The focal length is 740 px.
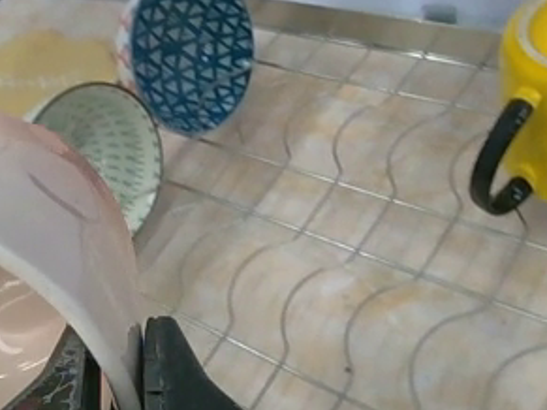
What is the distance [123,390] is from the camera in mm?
110

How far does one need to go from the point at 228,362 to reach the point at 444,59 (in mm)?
281

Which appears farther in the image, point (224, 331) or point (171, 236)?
point (171, 236)

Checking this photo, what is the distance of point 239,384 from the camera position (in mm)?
443

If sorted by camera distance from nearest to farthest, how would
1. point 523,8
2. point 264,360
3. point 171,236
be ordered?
point 523,8 < point 264,360 < point 171,236

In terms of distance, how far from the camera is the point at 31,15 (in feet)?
2.598

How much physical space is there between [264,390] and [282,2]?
1.014 ft

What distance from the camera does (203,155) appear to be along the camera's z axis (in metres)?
0.580

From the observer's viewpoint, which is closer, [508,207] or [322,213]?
[508,207]

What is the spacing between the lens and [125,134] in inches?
19.67

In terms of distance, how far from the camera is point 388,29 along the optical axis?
1.867ft

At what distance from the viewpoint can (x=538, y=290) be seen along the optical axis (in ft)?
1.456

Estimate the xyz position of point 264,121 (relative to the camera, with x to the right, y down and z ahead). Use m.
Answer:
(-0.009, -0.065, 0.589)

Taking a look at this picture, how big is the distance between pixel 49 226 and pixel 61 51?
635mm

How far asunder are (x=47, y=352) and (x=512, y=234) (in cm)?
35.6

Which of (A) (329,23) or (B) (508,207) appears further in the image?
(A) (329,23)

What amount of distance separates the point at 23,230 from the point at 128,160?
40.1 centimetres

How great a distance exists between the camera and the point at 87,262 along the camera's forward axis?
122 millimetres

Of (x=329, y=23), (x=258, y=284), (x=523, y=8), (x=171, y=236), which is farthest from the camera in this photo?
(x=329, y=23)

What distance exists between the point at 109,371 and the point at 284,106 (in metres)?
0.498

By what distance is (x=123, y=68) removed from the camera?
48.6cm

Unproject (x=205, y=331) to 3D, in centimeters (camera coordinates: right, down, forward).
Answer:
(-4.4, 8.2, 47.3)

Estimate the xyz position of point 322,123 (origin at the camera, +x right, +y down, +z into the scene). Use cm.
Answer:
(3.5, -6.1, 57.3)
